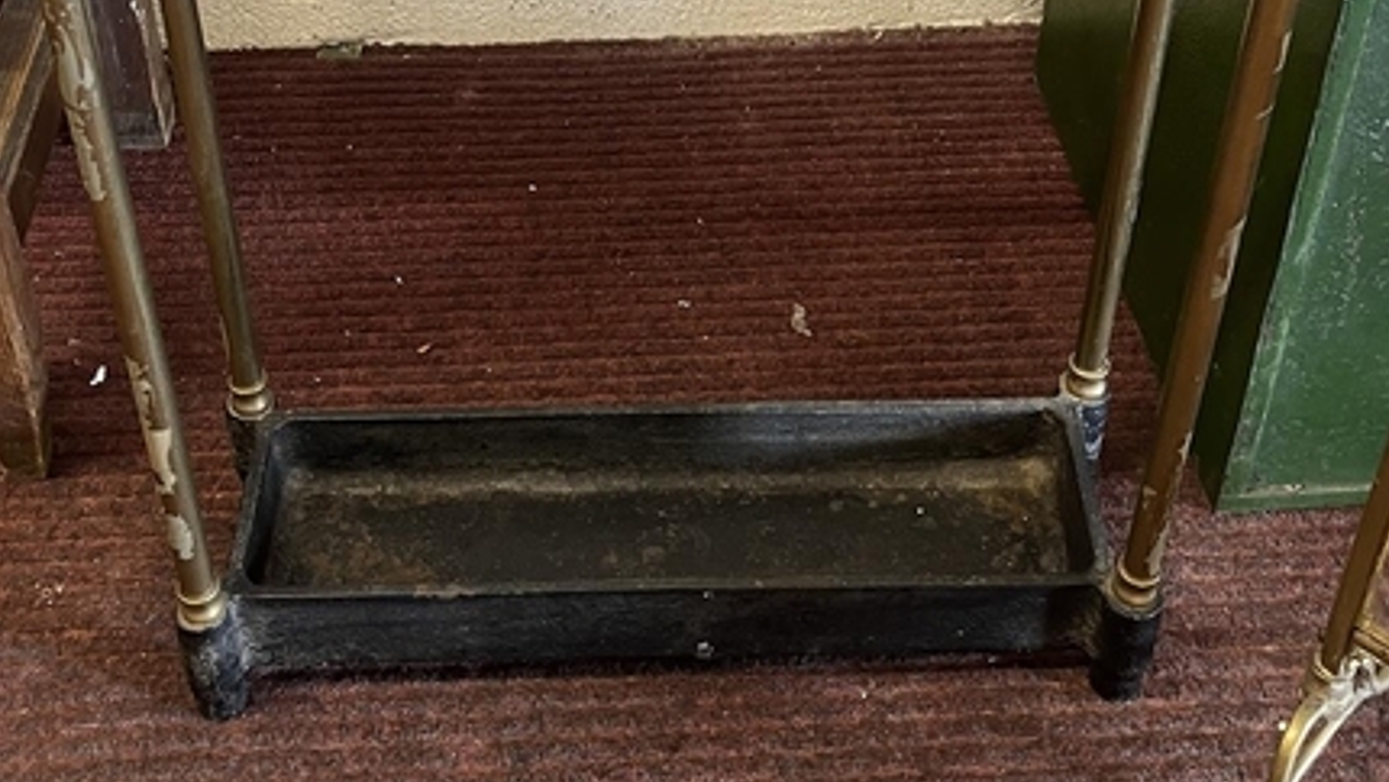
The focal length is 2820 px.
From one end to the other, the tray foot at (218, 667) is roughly 0.05 m.
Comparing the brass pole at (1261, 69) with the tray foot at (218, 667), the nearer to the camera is the brass pole.
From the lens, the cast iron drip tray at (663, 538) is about 1.30 m away.
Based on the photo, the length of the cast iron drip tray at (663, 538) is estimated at 0.39 m.
